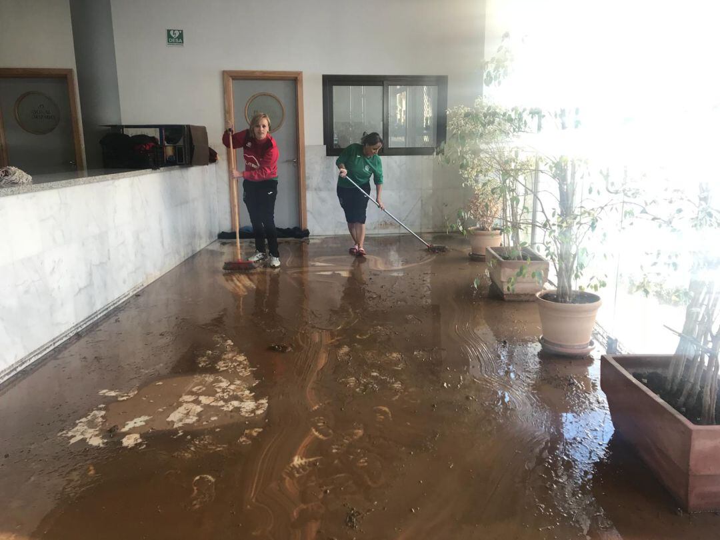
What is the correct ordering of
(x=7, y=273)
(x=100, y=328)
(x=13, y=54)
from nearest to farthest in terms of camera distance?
(x=7, y=273)
(x=100, y=328)
(x=13, y=54)

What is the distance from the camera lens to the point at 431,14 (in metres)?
7.06

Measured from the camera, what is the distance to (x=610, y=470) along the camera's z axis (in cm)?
207

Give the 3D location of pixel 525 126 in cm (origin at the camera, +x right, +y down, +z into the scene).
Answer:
(110, -95, 362)

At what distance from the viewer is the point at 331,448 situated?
2242mm

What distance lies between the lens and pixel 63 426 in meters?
2.45

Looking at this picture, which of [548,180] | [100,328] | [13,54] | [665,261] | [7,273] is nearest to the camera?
[665,261]

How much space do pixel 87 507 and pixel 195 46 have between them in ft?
20.5

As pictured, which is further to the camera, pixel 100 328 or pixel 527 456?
pixel 100 328

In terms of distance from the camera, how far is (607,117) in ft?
9.60

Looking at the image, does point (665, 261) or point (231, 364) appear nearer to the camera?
point (665, 261)

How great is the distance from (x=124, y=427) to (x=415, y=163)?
18.9 ft

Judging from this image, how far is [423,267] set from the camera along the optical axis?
554 cm

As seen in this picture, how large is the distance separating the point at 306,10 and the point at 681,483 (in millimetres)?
6677

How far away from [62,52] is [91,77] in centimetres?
60

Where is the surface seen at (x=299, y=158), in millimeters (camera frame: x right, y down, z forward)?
(-814, -1490, 7289)

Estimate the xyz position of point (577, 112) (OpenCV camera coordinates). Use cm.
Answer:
(118, -86, 298)

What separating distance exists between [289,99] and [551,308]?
202 inches

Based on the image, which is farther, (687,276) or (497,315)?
(497,315)

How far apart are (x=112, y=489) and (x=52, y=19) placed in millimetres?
6590

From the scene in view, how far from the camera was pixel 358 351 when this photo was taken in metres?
3.30

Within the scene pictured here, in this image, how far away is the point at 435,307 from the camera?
165 inches

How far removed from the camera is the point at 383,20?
7.02 metres
